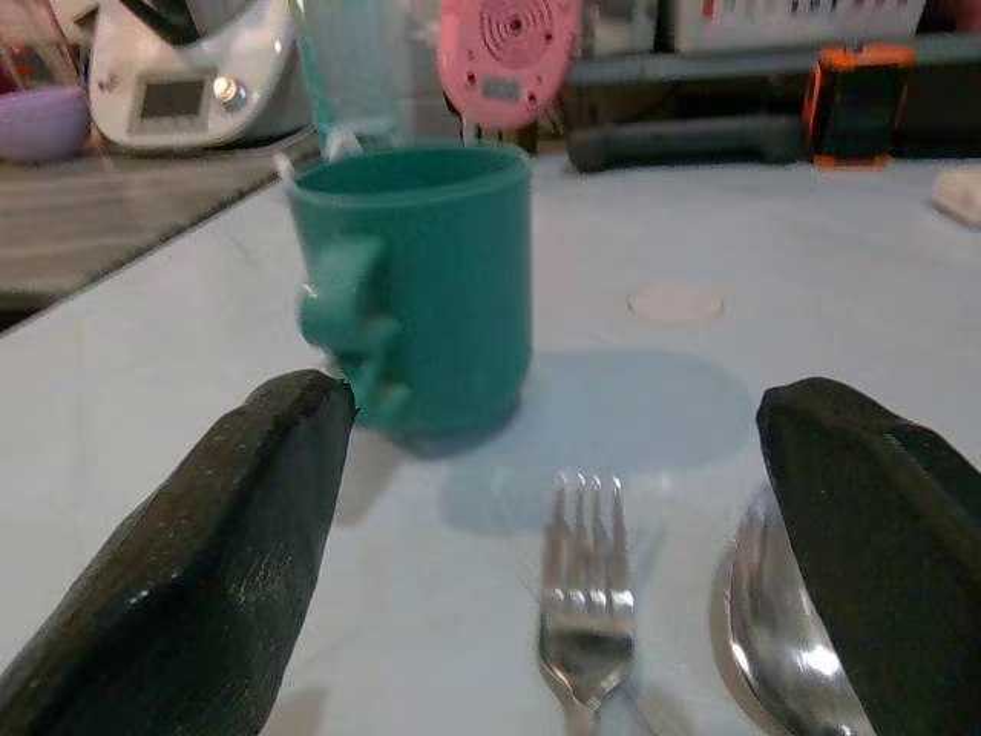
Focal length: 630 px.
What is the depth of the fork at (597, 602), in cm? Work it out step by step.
Actual size ~ 2.3 cm
Opposite edges: (540, 601), (633, 604)
Size in the image = sqrt((633 - 540)**2 + (604 - 601)**2) = 93 px
Depth = focal length * actual size / size in the image = 630 * 2.3 / 93 = 15.6 cm
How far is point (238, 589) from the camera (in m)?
0.062
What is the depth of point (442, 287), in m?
0.174
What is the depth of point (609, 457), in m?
0.206
